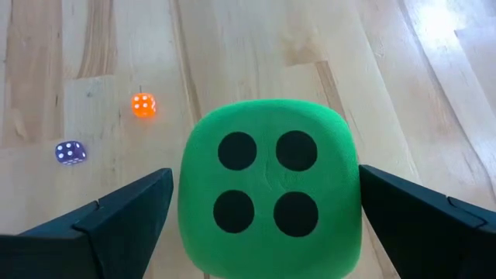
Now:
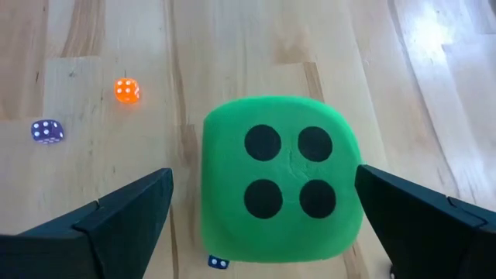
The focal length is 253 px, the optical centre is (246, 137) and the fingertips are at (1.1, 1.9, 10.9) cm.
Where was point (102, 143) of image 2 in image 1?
[124, 160]
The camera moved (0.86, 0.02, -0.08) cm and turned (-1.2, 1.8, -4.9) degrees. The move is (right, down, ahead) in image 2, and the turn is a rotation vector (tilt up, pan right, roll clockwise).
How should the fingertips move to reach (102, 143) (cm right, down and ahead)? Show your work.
Match in image 1: (124, 160)
Lens distortion: small
With the camera's turn undone = (124, 160) rotated by (1.2, -1.8, 4.9) degrees = (113, 144)
Shift in x = 113 - 102 = 11 px
Pixels from centre = 113 - 246 = -133 px
Depth = (focal length * move right - pixels from centre * move ahead) / shift = (253 * 0.86 - (-133) * (-0.08)) / 11 = (217.58 - 10.64) / 11 = 206.94 / 11 = 18.8 cm
Right of the camera = (x - centre x) * depth / focal length = (102 - 246) * 18.8 / 253 = -10.7 cm
Down from the camera = (y - centre y) * depth / focal length = (143 - 137) * 18.8 / 253 = 0.4 cm
From the fingertips = (right, down, depth) - fingertips = (-10.7, 0.4, 18.8) - (1.1, 1.9, 10.9) = (-11.8, -1.5, 7.9) cm
Would closing now pinch that exact spot? no
